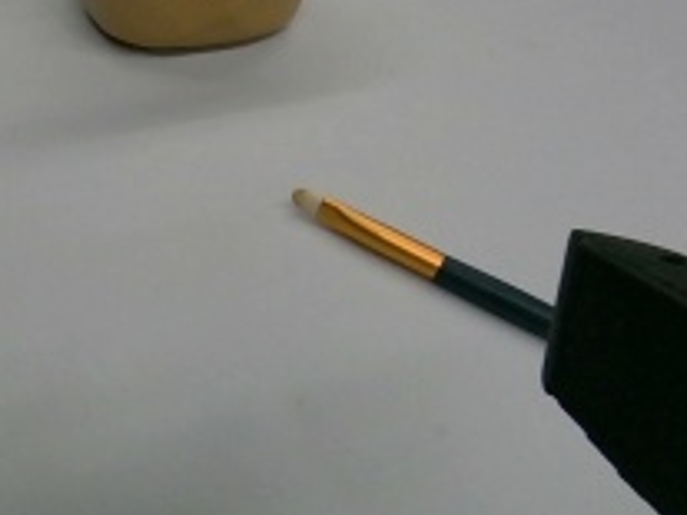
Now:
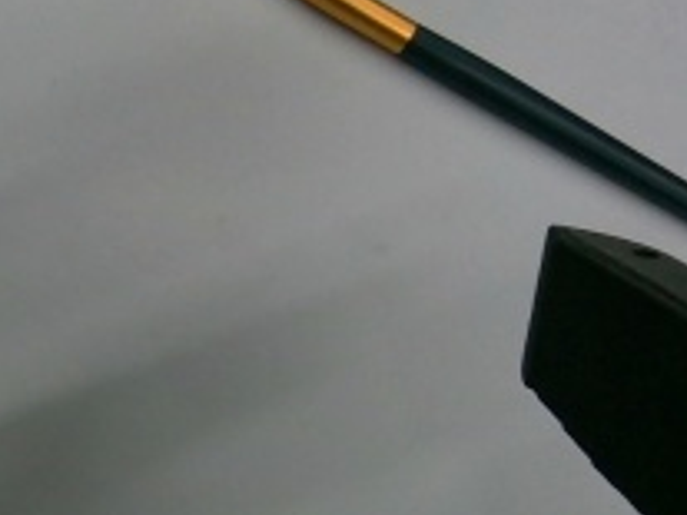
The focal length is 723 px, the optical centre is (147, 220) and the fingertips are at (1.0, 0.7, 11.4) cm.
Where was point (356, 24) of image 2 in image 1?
[395, 256]
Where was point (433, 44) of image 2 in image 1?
[461, 271]
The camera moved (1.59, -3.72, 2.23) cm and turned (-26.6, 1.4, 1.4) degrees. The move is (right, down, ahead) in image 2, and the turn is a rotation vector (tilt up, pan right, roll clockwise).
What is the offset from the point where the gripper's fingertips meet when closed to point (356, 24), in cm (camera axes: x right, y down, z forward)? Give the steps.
In image 1: (395, 256)
Lens distortion: small
With the camera's turn undone = (395, 256) rotated by (26.6, -1.4, -1.4) degrees = (394, -104)
Parallax in y = -104 − 24 = -128 px
Pixels from centre = -104 − 220 = -324 px
Depth = (focal length × move down − pixels from centre × move ahead) ÷ parallax = (723 × (-3.72) − (-324) × 2.23) ÷ (-128) = (-2689.56 − (-722.52)) ÷ (-128) = -1967.04 ÷ (-128) = 15.4 cm
Right of the camera = (x − centre x) × depth ÷ focal length = (356 − 147) × 15.4 ÷ 723 = 4.5 cm
Down from the camera = (y − centre y) × depth ÷ focal length = (24 − 220) × 15.4 ÷ 723 = -4.2 cm
From the fingertips = (right, down, depth) − fingertips = (4.5, -4.2, 15.4) − (1.0, 0.7, 11.4) = (3.5, -4.9, 4.0) cm
Would closing now pinch that exact spot? no
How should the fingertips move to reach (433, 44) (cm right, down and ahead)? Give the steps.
In image 1: (461, 271)
Lens distortion: small
With the camera's turn undone = (461, 271) rotated by (26.6, -1.4, -1.4) degrees = (462, -88)
Parallax in y = -88 − 44 = -132 px
Pixels from centre = -88 − 220 = -308 px
Depth = (focal length × move down − pixels from centre × move ahead) ÷ parallax = (723 × (-3.72) − (-308) × 2.23) ÷ (-132) = (-2689.56 − (-686.84)) ÷ (-132) = -2002.72 ÷ (-132) = 15.2 cm
Right of the camera = (x − centre x) × depth ÷ focal length = (433 − 147) × 15.2 ÷ 723 = 6.0 cm
Down from the camera = (y − centre y) × depth ÷ focal length = (44 − 220) × 15.2 ÷ 723 = -3.7 cm
From the fingertips = (right, down, depth) − fingertips = (6.0, -3.7, 15.2) − (1.0, 0.7, 11.4) = (5.0, -4.4, 3.8) cm
Would closing now pinch that exact spot? no
